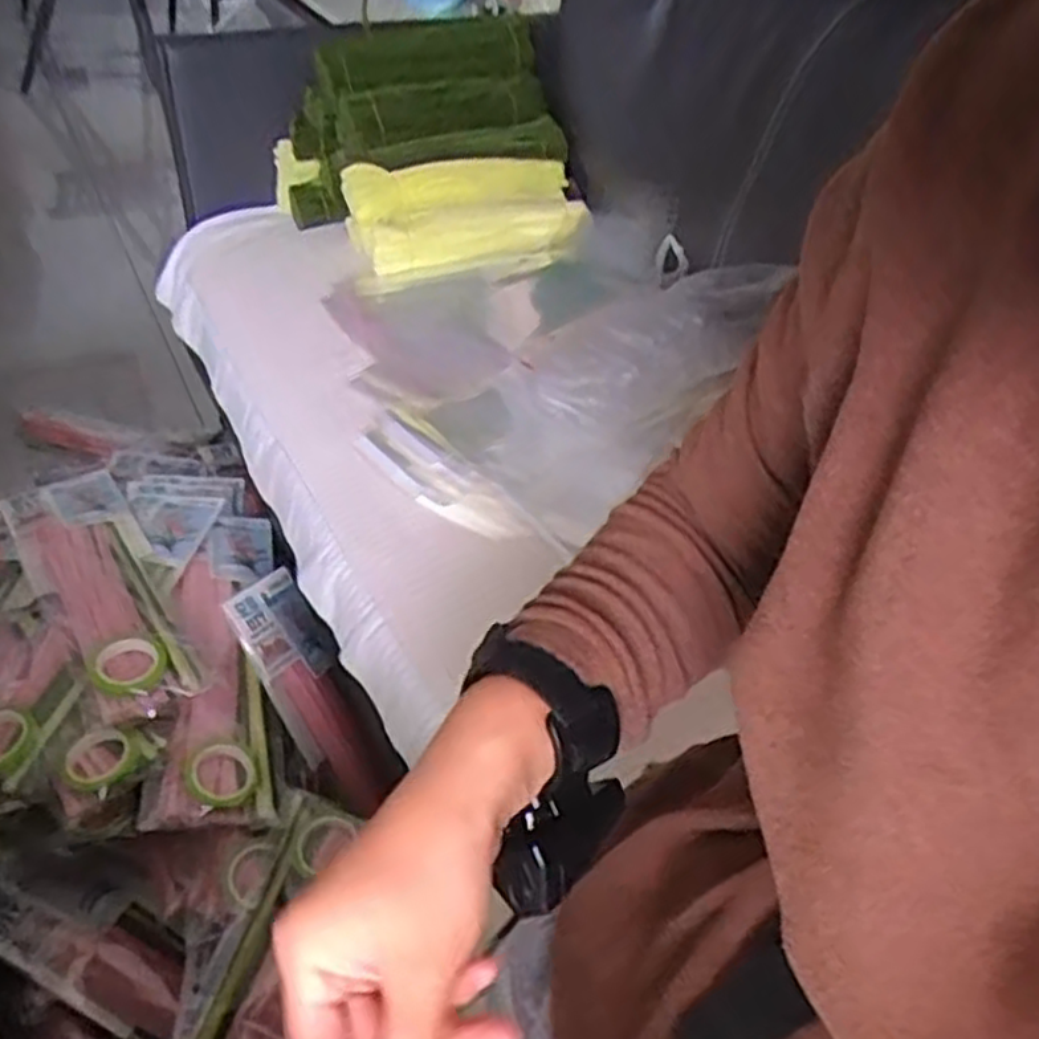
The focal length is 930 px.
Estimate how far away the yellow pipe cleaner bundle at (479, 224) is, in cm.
119.5
